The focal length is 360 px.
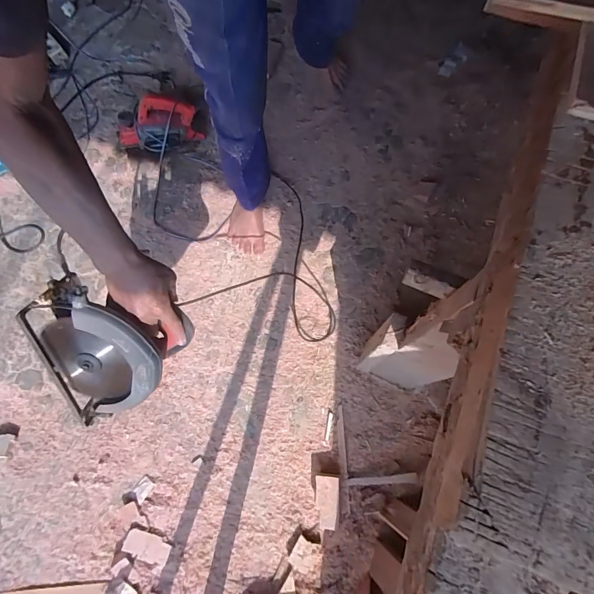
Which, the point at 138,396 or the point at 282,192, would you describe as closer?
the point at 138,396

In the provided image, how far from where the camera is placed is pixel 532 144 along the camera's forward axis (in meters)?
0.431

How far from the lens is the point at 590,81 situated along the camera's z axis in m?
0.308

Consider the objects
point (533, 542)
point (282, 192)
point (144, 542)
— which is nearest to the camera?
point (533, 542)

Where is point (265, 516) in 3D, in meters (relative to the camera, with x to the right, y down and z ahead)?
(-0.079, 0.530, 0.893)

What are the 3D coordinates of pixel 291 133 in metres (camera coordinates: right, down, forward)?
(-0.021, -0.539, 1.184)

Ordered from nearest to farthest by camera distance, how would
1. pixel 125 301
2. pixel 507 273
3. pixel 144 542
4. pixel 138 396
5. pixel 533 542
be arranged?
pixel 533 542
pixel 507 273
pixel 125 301
pixel 138 396
pixel 144 542

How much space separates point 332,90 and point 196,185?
54.8 centimetres

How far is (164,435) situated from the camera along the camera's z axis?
93.2cm

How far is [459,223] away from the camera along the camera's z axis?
106.9 cm

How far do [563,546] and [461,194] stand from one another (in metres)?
0.994

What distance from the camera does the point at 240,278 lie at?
105.8 centimetres

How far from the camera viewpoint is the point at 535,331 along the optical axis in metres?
0.317

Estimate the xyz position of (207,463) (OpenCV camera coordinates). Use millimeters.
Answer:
(-226, 416, 913)

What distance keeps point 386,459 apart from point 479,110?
107.3cm

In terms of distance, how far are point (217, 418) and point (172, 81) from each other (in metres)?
1.117

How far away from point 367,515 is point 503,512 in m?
0.703

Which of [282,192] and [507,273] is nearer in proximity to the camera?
[507,273]

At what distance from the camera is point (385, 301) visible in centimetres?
103.1

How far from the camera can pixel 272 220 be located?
1.106 m

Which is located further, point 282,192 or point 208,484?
point 282,192

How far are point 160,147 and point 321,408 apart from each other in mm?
894

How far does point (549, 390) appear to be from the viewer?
0.303 meters
